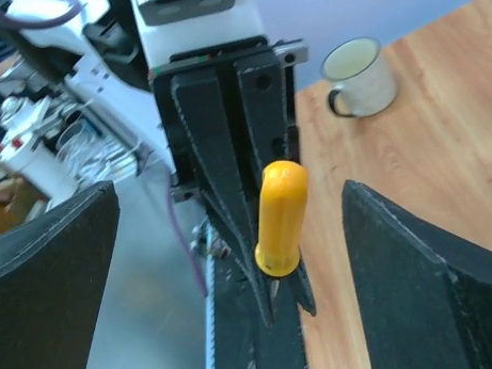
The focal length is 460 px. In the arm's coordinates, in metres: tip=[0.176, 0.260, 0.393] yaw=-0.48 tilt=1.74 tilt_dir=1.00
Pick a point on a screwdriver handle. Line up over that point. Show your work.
Screwdriver handle: at (286, 178)
Where the gripper would land: (265, 250)
Gap right in the image ≈ 0.022 m
Gap up in the image ≈ 0.000 m
Image right, in the arm's axes = (cos(yaw), sin(yaw)) = (cos(-0.48), sin(-0.48)) = (0.887, -0.462)
Image up, in the arm's axes = (-sin(yaw), cos(yaw)) = (0.462, 0.887)
Move = gap right × image right + gap up × image up = 0.022 × (0.887, -0.462) + 0.000 × (0.462, 0.887) = (0.020, -0.010) m
New position = tip + move = (0.176, 0.260) + (0.020, -0.010) = (0.196, 0.250) m
Distance to move = √(0.020² + (-0.010)²) = 0.022 m
Already lined up (within 0.02 m)? 0.022 ≥ 0.02, so no
